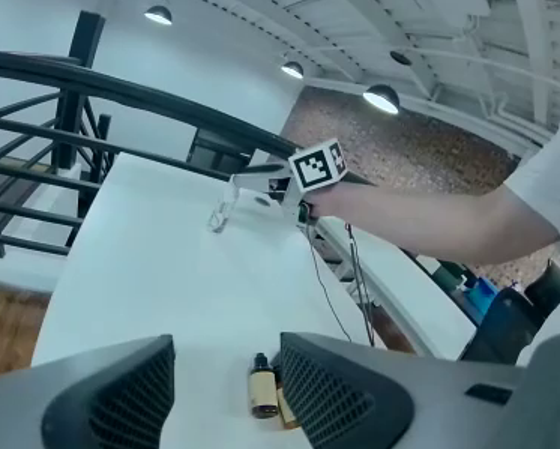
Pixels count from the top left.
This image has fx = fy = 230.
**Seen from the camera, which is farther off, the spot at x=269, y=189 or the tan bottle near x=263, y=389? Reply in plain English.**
The spot at x=269, y=189.

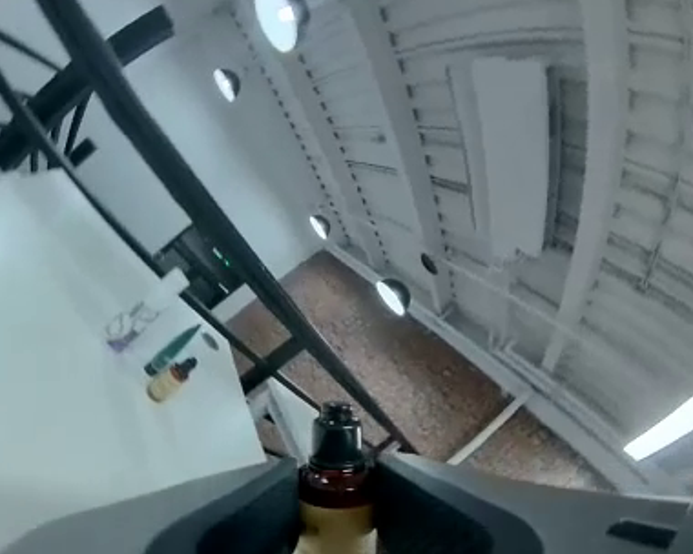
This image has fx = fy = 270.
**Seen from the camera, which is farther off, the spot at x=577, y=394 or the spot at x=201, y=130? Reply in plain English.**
The spot at x=201, y=130.

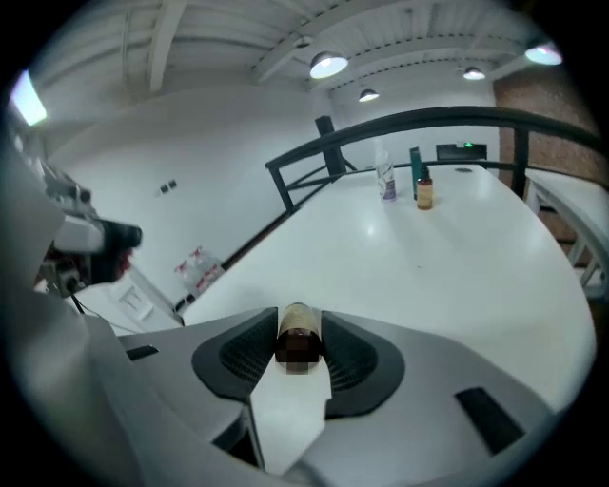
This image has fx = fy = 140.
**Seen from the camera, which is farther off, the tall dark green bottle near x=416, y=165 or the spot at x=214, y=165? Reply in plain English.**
The spot at x=214, y=165.

